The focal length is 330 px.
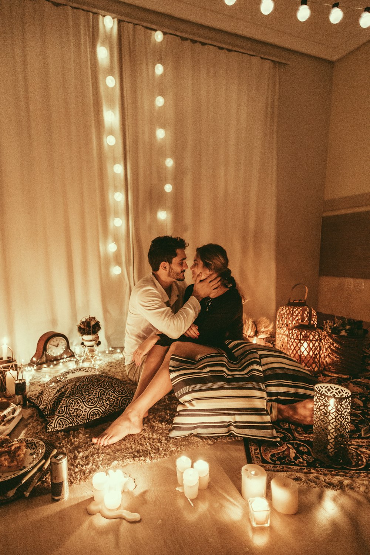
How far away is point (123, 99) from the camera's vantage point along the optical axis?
8.82 ft

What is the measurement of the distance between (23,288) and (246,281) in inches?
79.2

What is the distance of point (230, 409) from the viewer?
4.89 ft

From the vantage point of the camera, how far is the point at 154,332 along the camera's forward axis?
7.01ft

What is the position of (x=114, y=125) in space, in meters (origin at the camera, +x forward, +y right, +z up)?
(2.69, -0.58, 1.24)

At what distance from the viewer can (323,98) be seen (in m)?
3.48

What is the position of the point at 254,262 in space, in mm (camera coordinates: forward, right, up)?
(3316, 703, 155)

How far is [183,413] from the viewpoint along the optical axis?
1.50 metres

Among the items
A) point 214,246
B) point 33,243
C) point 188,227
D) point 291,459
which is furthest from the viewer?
point 188,227

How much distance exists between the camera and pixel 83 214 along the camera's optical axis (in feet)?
8.68

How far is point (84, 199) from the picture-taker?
263 centimetres

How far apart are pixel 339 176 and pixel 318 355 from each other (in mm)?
2059

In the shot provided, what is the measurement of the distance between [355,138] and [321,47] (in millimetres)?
942

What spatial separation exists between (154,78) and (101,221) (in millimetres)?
1269

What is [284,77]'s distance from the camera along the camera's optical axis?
329 centimetres

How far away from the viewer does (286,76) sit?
10.8ft

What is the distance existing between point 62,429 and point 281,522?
40.2 inches

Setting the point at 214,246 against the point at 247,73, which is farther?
the point at 247,73

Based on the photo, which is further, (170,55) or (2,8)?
(170,55)

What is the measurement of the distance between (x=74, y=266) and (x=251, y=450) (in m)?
1.90

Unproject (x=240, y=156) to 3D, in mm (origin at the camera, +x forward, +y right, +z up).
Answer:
(3154, 534, 1162)

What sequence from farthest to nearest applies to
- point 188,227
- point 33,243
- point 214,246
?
point 188,227 > point 33,243 > point 214,246

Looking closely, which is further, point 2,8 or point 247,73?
point 247,73
